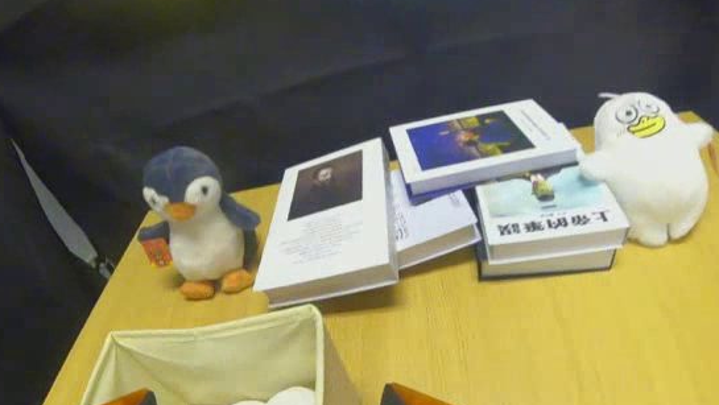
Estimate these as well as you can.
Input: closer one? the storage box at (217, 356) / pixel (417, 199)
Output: the storage box at (217, 356)
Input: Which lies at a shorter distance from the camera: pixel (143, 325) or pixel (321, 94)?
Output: pixel (143, 325)
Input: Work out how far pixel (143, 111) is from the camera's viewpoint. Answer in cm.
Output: approximately 80.6 cm
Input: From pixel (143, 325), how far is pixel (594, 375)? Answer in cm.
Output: approximately 60.1 cm
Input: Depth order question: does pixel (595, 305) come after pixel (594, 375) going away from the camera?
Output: yes
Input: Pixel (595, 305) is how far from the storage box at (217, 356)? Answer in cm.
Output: approximately 40.7 cm
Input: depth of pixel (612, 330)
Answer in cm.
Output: approximately 39.7 cm
